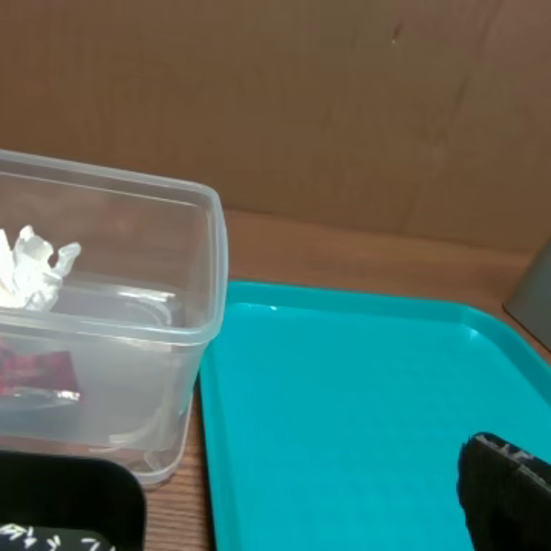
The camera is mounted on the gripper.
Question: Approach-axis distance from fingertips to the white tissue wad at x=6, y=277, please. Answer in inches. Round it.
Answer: 9 in.

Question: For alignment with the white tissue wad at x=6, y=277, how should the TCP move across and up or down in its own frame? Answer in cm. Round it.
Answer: Left by 14 cm, down by 7 cm.

